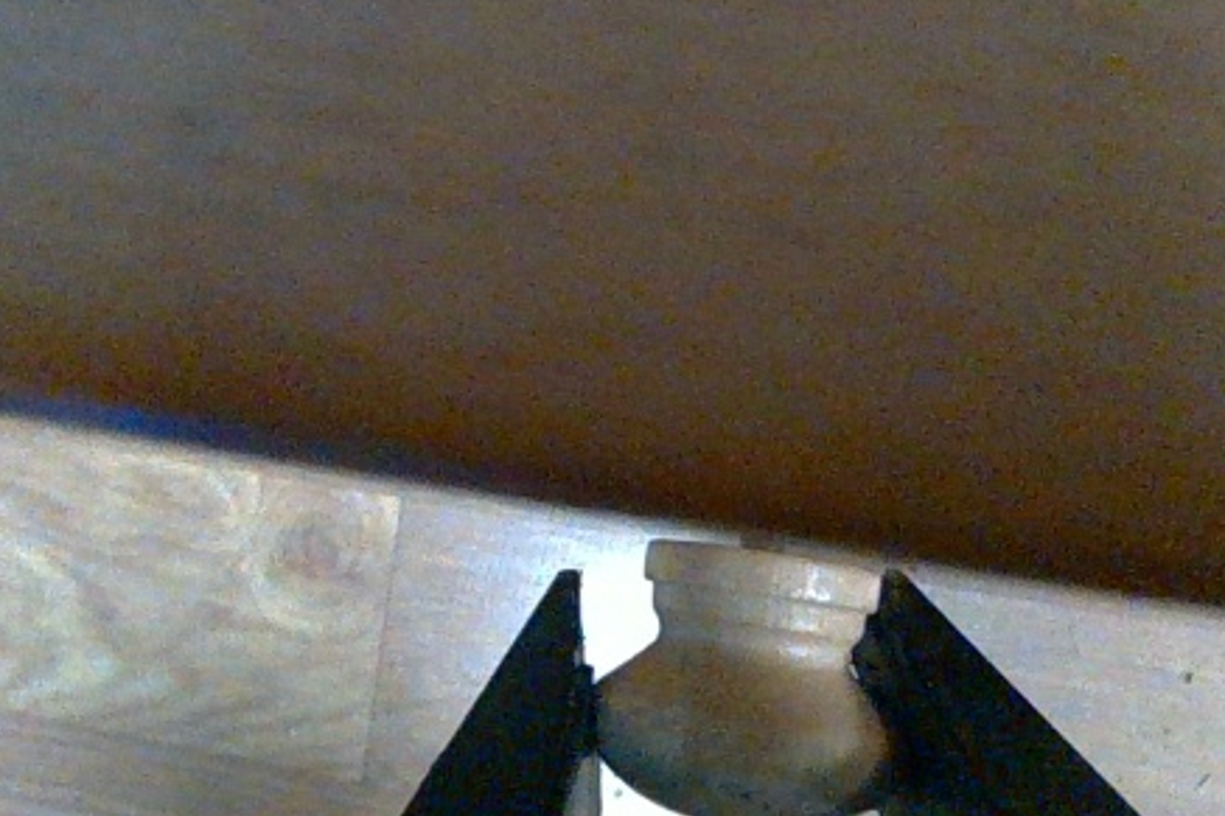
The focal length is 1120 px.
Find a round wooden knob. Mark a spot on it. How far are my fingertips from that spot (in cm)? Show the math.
Where the fingertips would meet: at (700, 603), depth ~ 10.0 cm
Round wooden knob: at (738, 719), depth ~ 7.9 cm
Forward = object depth - fingertip depth = 7.9 - 10.0 = -2.1 cm
Right of the fingertips ~ 0.1 cm
Down from the fingertips ~ 0.4 cm
Distance = sqrt(forward**2 + right**2 + down**2) = sqrt((-2.1)**2 + 0.1**2 + 0.4**2) = 2.1 cm
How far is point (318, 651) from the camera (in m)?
0.415
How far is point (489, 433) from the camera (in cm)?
9.0
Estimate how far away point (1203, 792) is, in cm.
37.6
